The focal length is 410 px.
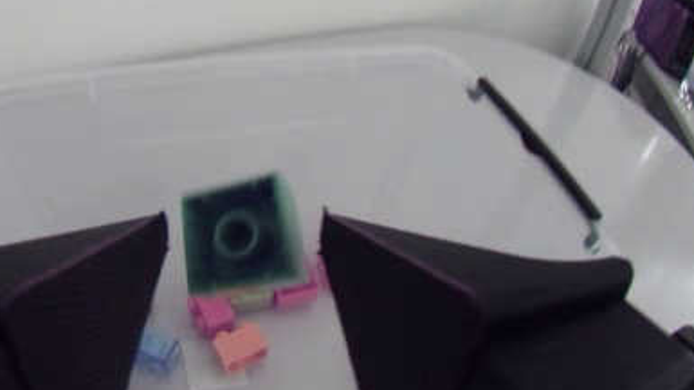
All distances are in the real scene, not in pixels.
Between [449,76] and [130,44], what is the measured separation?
40.2cm

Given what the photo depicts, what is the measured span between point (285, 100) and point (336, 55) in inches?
1.48

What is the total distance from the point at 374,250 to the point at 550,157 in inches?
5.83

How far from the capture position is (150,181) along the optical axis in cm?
20.5

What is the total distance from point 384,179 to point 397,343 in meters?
0.228

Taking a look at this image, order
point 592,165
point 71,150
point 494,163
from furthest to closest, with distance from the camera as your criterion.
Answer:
point 592,165, point 494,163, point 71,150

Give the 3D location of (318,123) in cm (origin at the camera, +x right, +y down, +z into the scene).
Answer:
(-1.6, -4.1, 23.4)

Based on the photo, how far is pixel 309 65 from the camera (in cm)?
20.7

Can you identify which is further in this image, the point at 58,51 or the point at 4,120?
the point at 58,51

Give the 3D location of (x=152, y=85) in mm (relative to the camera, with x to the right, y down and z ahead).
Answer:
(-91, -50, 171)

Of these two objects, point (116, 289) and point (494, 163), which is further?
point (494, 163)

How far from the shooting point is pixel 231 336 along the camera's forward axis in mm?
245

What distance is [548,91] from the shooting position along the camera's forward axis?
24.61 inches

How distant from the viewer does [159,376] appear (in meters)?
0.240

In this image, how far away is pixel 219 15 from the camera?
0.475 metres

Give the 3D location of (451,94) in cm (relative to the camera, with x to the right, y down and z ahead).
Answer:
(6.5, -5.7, 23.8)

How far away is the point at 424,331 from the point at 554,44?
1.300 m

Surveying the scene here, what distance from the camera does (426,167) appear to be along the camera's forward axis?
265 mm

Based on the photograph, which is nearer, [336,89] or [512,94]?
[336,89]

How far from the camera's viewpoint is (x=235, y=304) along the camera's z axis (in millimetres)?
279

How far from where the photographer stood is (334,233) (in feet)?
0.328

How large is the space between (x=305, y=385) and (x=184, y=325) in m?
0.096

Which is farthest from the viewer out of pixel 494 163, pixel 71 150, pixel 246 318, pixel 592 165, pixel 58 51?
pixel 592 165
